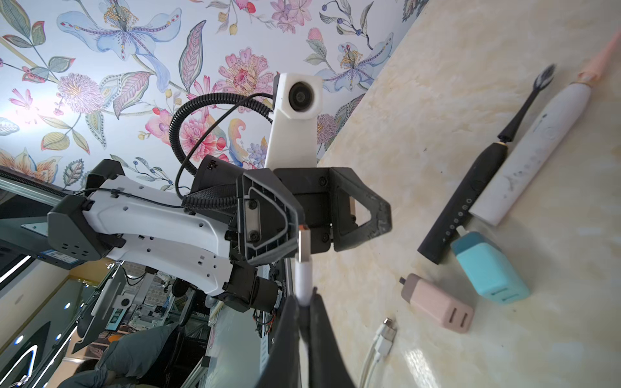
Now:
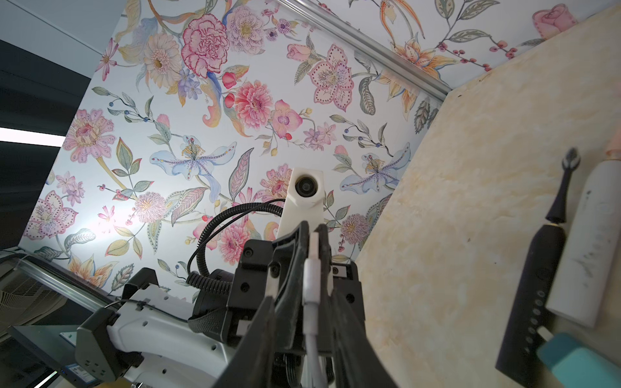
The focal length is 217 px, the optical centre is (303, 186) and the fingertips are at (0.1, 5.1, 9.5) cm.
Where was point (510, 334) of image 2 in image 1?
[435, 228]
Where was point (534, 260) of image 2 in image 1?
[473, 174]
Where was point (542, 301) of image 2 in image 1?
[467, 206]
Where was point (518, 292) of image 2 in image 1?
[453, 197]
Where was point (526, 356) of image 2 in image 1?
[441, 243]
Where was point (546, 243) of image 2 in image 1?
[488, 160]
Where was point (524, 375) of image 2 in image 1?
[436, 255]
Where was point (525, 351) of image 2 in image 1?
[442, 240]
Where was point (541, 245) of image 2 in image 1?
[484, 161]
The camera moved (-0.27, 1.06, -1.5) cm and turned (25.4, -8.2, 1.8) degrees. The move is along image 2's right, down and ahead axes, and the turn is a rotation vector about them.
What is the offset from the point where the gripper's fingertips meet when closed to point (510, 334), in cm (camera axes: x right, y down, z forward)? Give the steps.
Same point in image 1: (435, 228)
Lens distortion: small, but non-square pixels can throw off triangulation
Depth by eye ≈ 18.9 cm
Right of the camera ≈ 18.0 cm
Down from the camera ≈ 12.0 cm
Offset = (right, down, depth) - fingertips = (18.0, 12.0, 18.9) - (0.1, 5.1, 9.5) = (17.9, 6.9, 9.4) cm
Would closing now pinch that exact spot? no
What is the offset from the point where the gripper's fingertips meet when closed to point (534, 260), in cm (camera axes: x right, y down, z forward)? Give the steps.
Same point in image 1: (473, 174)
Lens distortion: small, but non-square pixels can throw off triangulation
Depth by eye ≈ 20.0 cm
Right of the camera ≈ 21.3 cm
Down from the camera ≈ 6.4 cm
Offset = (right, down, depth) - fingertips = (21.3, 6.4, 20.0) - (0.1, 5.1, 9.5) = (21.2, 1.3, 10.5) cm
Would closing now pinch that exact spot? no
